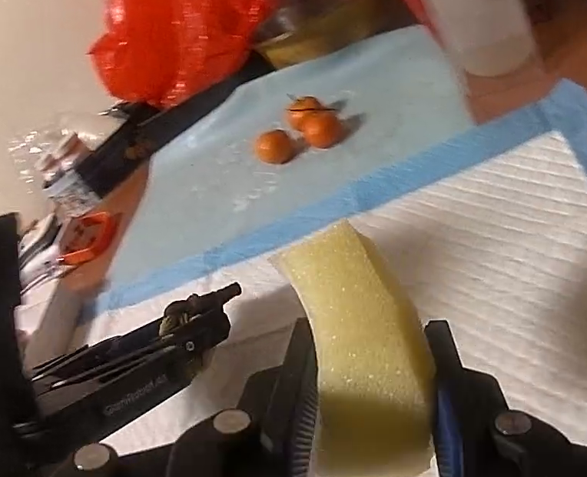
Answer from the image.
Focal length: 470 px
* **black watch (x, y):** Black watch not found.
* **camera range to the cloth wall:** Not in this picture.
* **yellow sponge pixel:** 369,351
